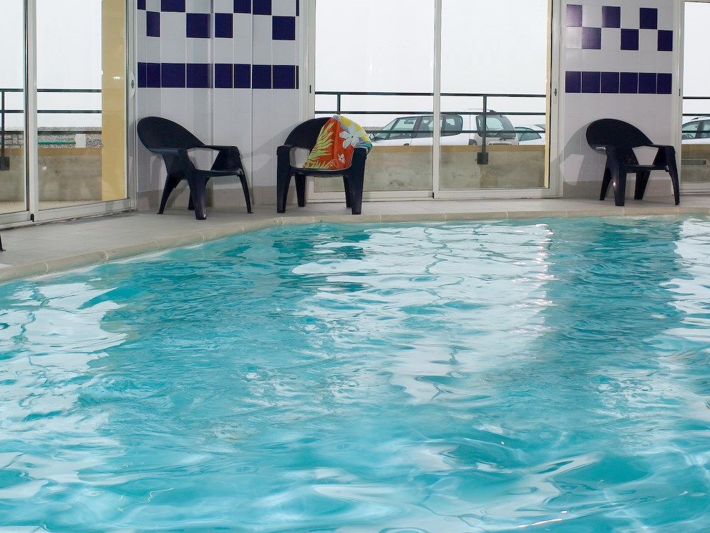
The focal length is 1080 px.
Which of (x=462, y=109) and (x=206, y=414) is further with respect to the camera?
(x=462, y=109)

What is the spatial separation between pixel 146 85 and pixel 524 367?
541 cm

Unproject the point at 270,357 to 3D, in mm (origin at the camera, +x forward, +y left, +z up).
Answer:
(4093, 315, -340)

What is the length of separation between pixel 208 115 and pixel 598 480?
21.3 ft

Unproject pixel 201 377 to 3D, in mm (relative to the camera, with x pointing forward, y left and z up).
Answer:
(3836, 532, -387)

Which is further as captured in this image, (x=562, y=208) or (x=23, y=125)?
(x=562, y=208)

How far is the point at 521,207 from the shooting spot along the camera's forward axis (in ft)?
29.3

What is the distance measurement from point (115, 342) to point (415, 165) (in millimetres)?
5647

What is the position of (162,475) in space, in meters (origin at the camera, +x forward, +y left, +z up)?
(2.90, 0.50, -0.55)

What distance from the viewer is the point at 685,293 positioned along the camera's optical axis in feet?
17.4

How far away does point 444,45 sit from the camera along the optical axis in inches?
372

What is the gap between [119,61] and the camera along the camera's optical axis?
8.33 meters

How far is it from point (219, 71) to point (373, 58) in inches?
54.9

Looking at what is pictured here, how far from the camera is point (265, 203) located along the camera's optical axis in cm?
906

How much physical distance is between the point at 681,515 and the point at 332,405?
125cm

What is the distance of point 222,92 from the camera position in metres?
8.78

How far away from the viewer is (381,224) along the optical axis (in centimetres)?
806

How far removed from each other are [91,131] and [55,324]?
148 inches

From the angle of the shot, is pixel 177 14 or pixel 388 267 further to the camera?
pixel 177 14

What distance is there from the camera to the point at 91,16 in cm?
804

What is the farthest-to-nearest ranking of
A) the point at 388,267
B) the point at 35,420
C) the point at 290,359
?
the point at 388,267 > the point at 290,359 > the point at 35,420

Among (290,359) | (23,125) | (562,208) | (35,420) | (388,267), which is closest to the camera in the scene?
(35,420)

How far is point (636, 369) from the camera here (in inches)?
153
